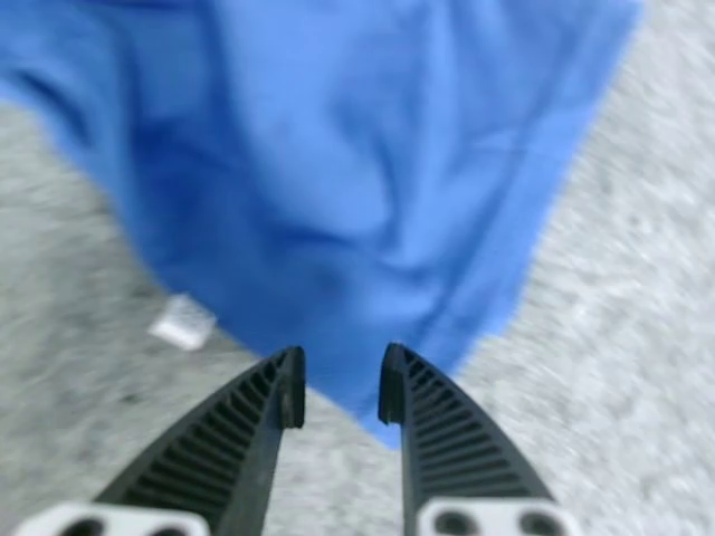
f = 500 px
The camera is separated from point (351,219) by 172 millimeters.
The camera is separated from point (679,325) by 173 millimeters.
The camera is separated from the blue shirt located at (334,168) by 174 millimeters.
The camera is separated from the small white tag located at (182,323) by 169 millimeters.
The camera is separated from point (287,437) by 166 millimeters.
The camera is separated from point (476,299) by 170 millimeters.
